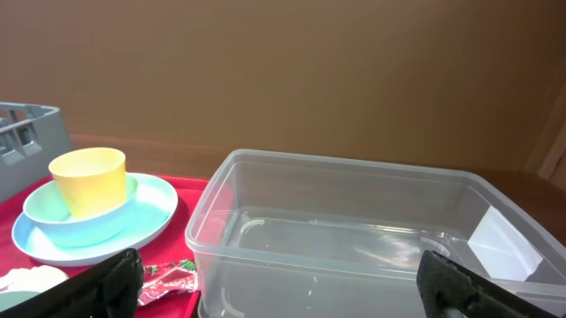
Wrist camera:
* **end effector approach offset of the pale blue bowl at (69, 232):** 17 cm.
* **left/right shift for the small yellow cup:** Left by 25 cm.
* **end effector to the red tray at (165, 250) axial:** 19 cm.
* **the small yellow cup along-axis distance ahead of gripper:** 24 cm.
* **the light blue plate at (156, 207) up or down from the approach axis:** Down.
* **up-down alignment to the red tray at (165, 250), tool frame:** Down by 17 cm.
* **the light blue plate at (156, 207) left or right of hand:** Left.
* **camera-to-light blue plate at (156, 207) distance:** 40 cm.
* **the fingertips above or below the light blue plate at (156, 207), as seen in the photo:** Below.
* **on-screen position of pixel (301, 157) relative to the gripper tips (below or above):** Above.
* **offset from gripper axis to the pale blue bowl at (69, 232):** Left by 22 cm, down by 13 cm.
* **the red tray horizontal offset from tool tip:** Left by 14 cm.
